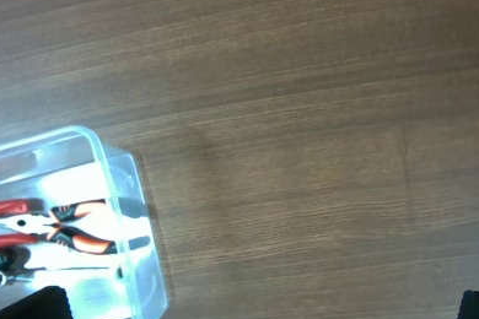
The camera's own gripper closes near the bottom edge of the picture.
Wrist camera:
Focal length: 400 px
**Question:** In this image, is the container at (59, 168) less than 20 cm from the tips of the fingers? True or false?
**Answer:** false

